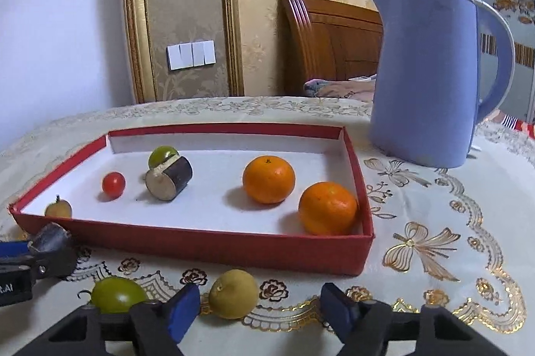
> If the camera fired its flash, would the yellow-green round fruit near column 234, row 293 catch less of that light than the tall blue kettle? Answer in JSON.
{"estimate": "no"}
> Suppose a leash fixed at the camera lets a toy go as far as the yellow-green round fruit near column 234, row 293 at most. Could the toy get to the orange near column 268, row 178? Answer in JSON.
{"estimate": "no"}
> If something struck the tall blue kettle on its right as seen in the photo, would the tall blue kettle move toward the edge or the middle of the frame? Answer in JSON.
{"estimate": "the middle"}
> If a spotlight crossed the photo starting at the left edge, would it light the tall blue kettle after or before lighting the centre? Answer in JSON.
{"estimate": "after"}
> When handing tools across in bottom-to-top image order, which of the tall blue kettle or the orange near column 268, row 178 passes over last? Answer in JSON.
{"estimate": "the tall blue kettle"}
> Which way would you flick the orange near column 268, row 178, left or right from the camera's view, to shrink its gap to the green fruit near column 159, row 152? Answer in JSON.
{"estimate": "left"}
